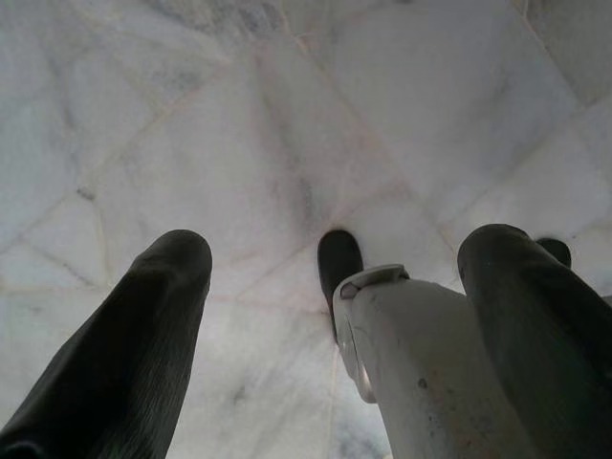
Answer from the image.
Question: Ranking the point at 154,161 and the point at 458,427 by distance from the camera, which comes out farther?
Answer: the point at 154,161

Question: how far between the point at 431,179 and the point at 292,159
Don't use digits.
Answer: nine inches

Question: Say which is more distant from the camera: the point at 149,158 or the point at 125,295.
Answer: the point at 149,158

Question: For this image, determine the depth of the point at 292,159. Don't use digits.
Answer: twenty-three inches

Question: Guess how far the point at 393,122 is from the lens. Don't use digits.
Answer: twenty-three inches

